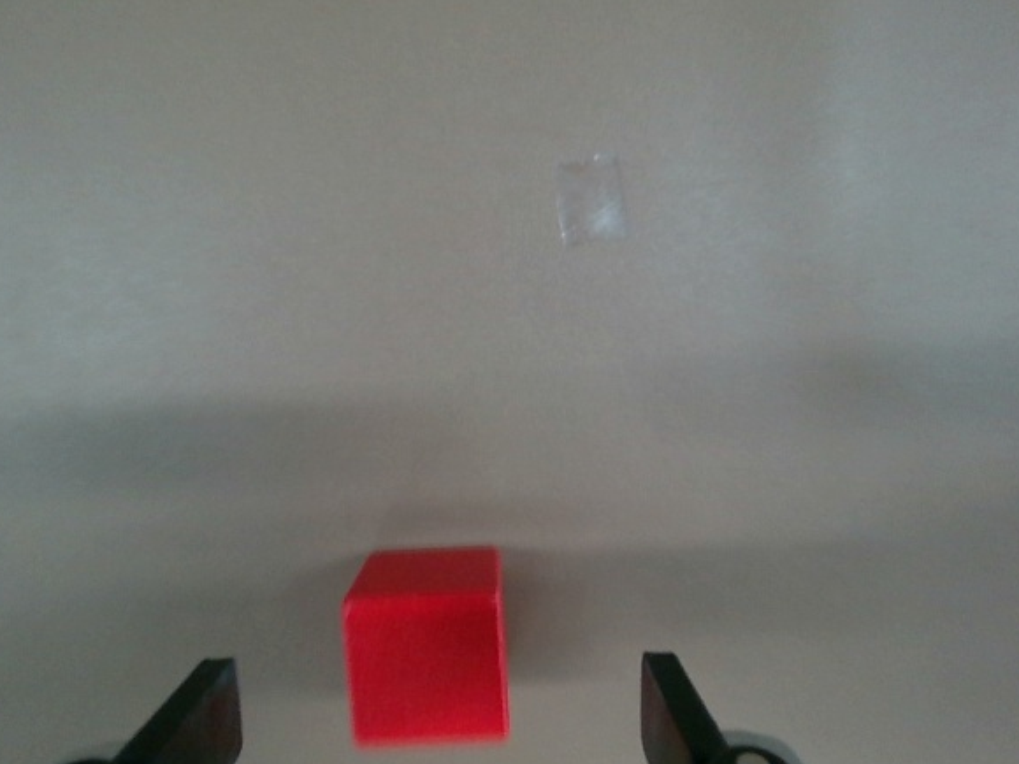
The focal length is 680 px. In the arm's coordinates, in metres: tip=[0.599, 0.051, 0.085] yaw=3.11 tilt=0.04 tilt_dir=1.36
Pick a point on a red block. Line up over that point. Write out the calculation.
Red block: at (424, 613)
Where the gripper would land: (454, 594)
Error right in the picture ≈ -0.010 m
Error up in the picture ≈ -0.004 m
Picture right, in the arm's axes = (cos(yaw), sin(yaw)) = (cos(3.11), sin(3.11)) = (-1.000, 0.032)
Picture up, in the arm's axes = (-sin(yaw), cos(yaw)) = (-0.032, -1.000)
Move = error right · picture right + error up · picture up = -0.010 · (-1.000, 0.032) + (-0.004) · (-0.032, -1.000) = (0.010, 0.004) m
Target = tip + move = (0.599, 0.051) + (0.010, 0.004) = (0.609, 0.055) m
Length of the move = √(0.010² + 0.004²) = 0.011 m
Lined up before the move (within 0.02 m)? 0.011 < 0.02, so yes
